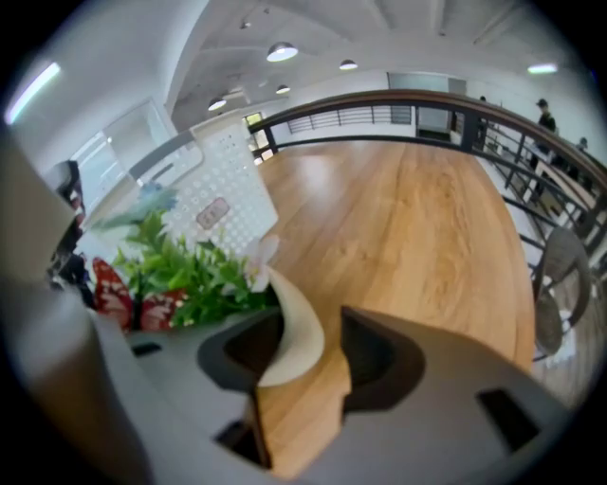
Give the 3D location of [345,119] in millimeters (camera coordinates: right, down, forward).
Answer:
(1682, -5097, 4991)

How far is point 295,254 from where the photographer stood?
0.765 ft

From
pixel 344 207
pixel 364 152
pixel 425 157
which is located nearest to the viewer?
pixel 344 207

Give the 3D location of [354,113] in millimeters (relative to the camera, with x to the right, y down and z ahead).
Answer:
(1982, -5204, 4644)

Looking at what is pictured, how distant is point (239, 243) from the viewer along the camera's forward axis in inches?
9.56

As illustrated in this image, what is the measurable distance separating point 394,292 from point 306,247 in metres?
0.145

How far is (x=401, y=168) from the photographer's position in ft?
1.083

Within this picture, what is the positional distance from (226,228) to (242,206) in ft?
0.158

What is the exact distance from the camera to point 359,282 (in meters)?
0.171

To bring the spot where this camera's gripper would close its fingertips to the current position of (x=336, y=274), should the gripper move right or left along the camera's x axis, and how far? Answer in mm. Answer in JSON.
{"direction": "right", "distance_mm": 47}

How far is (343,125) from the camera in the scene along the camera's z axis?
206.38 inches

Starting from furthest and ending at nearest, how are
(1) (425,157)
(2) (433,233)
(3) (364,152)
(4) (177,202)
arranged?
1. (3) (364,152)
2. (1) (425,157)
3. (2) (433,233)
4. (4) (177,202)

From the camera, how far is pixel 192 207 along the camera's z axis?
164mm

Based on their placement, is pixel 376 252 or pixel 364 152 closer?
pixel 376 252

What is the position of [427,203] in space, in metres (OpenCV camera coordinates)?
(0.235, -0.067, 0.225)

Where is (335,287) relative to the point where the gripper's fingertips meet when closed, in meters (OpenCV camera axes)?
(0.044, 0.012, 0.070)

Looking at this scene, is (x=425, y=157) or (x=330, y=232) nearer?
(x=330, y=232)

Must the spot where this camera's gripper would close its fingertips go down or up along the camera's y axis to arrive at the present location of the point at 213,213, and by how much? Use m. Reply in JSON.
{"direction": "up", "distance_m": 0.090}

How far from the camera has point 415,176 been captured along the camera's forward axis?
0.290m

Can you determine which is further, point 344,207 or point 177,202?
point 344,207

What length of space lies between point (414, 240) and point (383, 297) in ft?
0.347

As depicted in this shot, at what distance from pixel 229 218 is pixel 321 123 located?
7553mm

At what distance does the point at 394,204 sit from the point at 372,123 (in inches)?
268.08

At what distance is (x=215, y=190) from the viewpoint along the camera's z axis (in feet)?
0.610

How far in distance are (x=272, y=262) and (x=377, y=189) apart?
0.269m

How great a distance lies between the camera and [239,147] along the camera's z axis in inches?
7.57

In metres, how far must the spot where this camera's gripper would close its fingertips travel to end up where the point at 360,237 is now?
0.156
